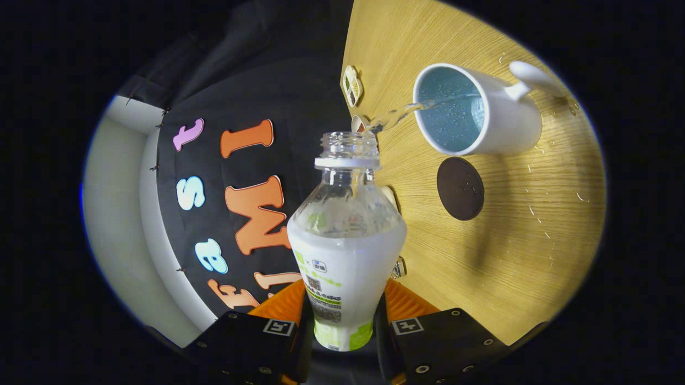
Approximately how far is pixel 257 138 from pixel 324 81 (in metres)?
0.45

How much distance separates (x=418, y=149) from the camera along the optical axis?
289 mm

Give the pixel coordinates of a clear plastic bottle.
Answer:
(345, 237)

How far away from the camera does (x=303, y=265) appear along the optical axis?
8.1 cm

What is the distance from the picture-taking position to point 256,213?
0.70 m

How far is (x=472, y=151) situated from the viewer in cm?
8.4

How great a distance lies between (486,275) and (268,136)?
866 millimetres

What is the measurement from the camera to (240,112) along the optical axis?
72.2cm

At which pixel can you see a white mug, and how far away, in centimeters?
[477,108], 11.3 centimeters

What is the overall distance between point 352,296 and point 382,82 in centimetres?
44.2

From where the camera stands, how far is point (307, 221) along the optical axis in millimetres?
79

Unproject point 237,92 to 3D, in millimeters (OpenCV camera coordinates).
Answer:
(-578, -649, 722)

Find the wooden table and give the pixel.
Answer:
[511,237]

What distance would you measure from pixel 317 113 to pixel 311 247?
77.6 centimetres

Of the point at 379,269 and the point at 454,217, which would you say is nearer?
the point at 379,269

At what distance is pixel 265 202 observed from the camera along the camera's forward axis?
2.297 feet

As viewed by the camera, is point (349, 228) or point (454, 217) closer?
point (349, 228)

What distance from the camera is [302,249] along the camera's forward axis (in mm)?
75

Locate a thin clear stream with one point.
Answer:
(398, 113)

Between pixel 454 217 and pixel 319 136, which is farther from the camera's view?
pixel 319 136

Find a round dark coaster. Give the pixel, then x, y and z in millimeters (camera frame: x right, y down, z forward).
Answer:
(460,188), at (162, -9, 211)

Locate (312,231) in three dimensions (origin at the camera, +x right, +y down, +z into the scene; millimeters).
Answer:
(-13, 19, 74)
